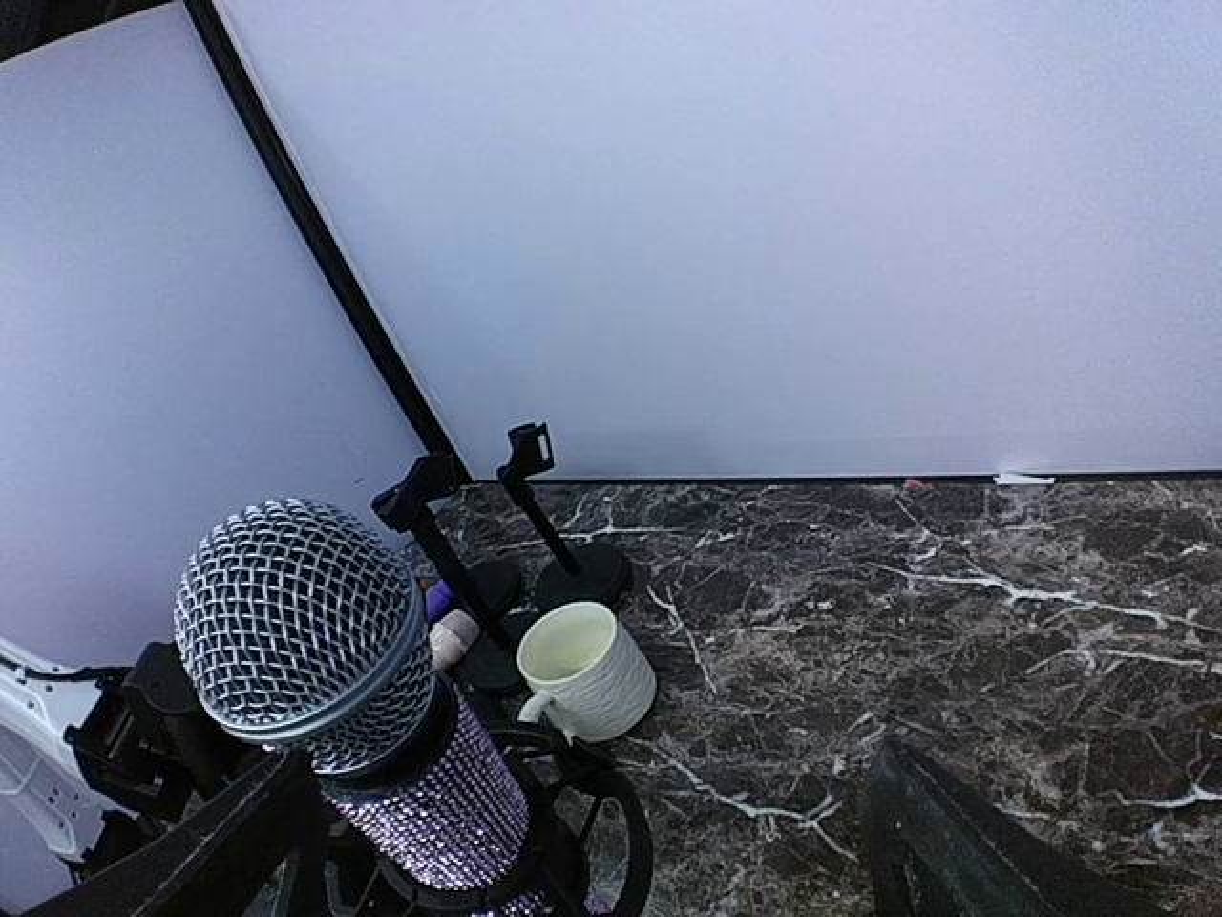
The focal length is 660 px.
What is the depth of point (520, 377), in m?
0.889
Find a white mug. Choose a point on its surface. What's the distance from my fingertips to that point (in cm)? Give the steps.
Where the fingertips would meet: at (595, 791), depth ≈ 9.4 cm
White mug: at (592, 679), depth ≈ 49.1 cm
Forward = object depth − fingertip depth = 49.1 − 9.4 = 39.7 cm
Right of the fingertips ≈ -0.1 cm
Down from the fingertips ≈ 11.9 cm
Total distance = √(forward² + right² + down²) = √(39.7² + (-0.1)² + 11.9²) = 41.4 cm
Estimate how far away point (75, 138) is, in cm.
60.5
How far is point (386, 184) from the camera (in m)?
0.787
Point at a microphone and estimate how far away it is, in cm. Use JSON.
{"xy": [298, 612], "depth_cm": 10.5}
